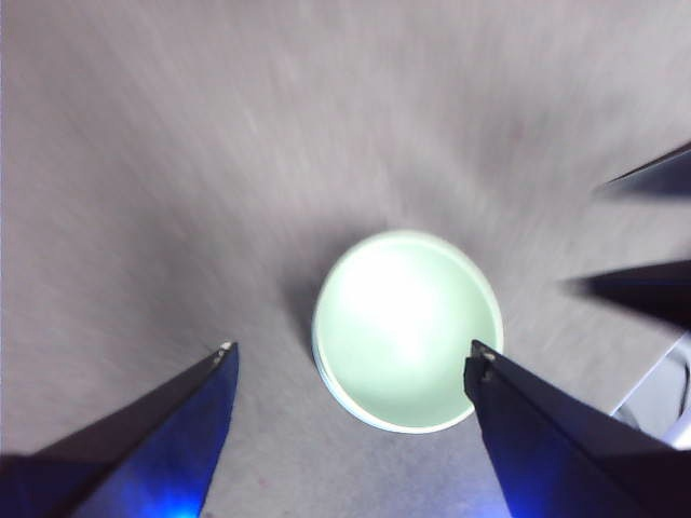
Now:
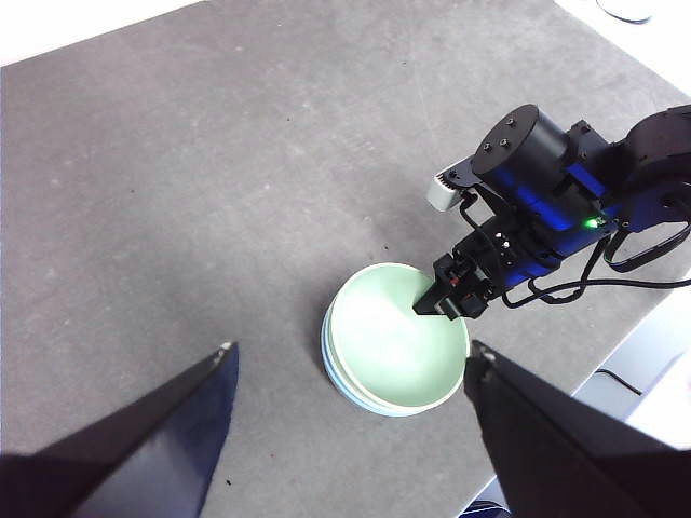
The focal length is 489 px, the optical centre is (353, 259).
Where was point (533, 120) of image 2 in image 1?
moved
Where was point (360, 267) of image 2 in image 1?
[368, 234]
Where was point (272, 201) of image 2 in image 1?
[261, 146]
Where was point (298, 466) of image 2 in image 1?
[292, 496]
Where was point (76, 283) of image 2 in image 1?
[10, 256]
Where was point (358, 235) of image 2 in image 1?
[370, 194]
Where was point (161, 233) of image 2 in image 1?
[118, 189]
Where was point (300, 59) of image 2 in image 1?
out of view
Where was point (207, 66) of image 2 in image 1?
out of view
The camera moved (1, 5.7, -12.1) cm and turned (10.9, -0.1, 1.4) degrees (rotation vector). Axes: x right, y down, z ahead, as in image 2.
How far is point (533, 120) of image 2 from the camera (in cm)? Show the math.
In image 1: it moved, so can't triangulate
Depth by eye ≈ 34.2 cm
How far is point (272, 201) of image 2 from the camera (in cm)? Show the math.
In image 1: (261, 146)
Lens distortion: small
Without the rotation = (261, 146) rotated by (-10.9, 0.1, -1.4) degrees = (263, 243)
Disparity in y = 243 − 201 = 42 px
Pixels from centre = 243 − 259 = -16 px
Depth = (focal length × move down − pixels from centre × move ahead) / disparity = (489 × 5.7 − (-16) × (-12.1)) / 42 = (2787.3 − 193.6) / 42 = 2593.7 / 42 = 61.8 cm
